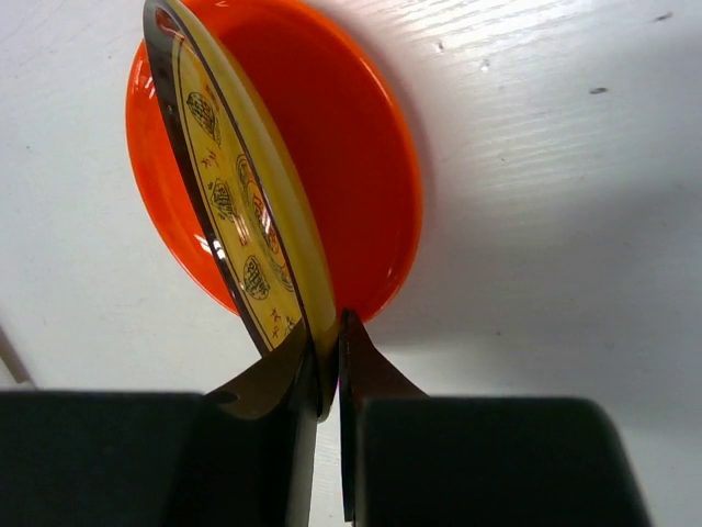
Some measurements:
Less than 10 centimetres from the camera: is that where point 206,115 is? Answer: no
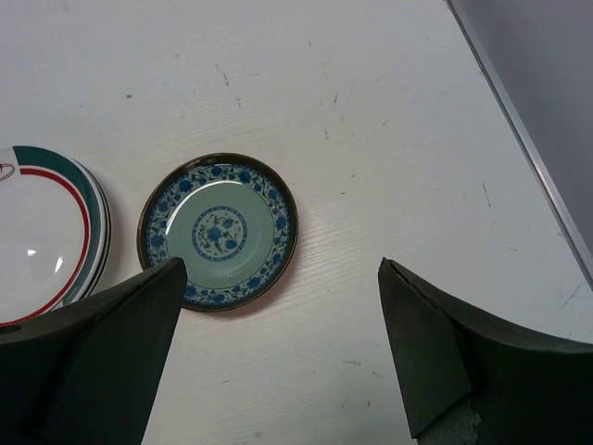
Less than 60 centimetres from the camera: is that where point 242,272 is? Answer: yes
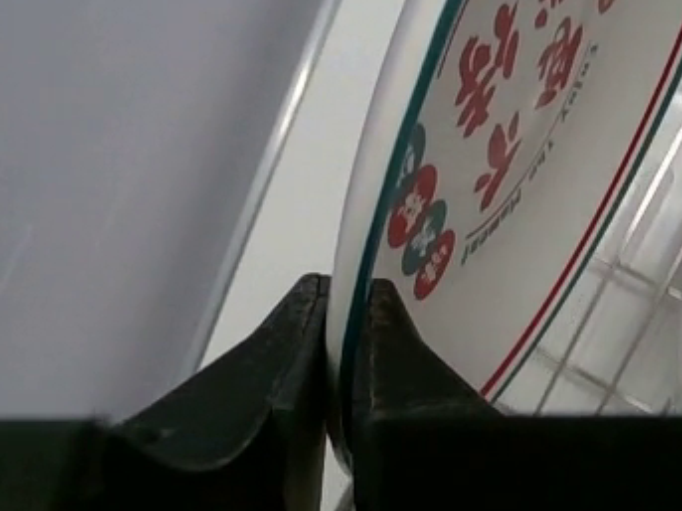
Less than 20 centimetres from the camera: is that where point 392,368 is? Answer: yes
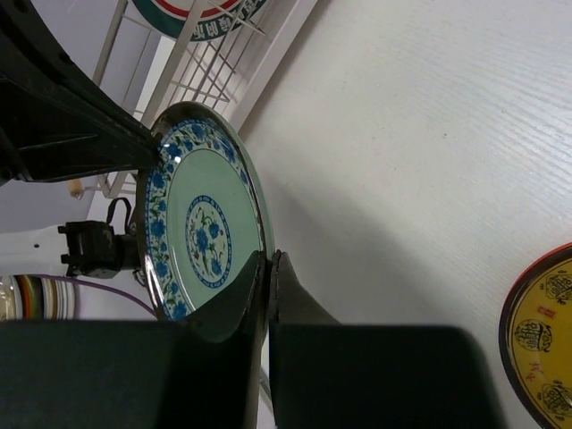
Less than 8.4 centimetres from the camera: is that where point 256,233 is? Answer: no
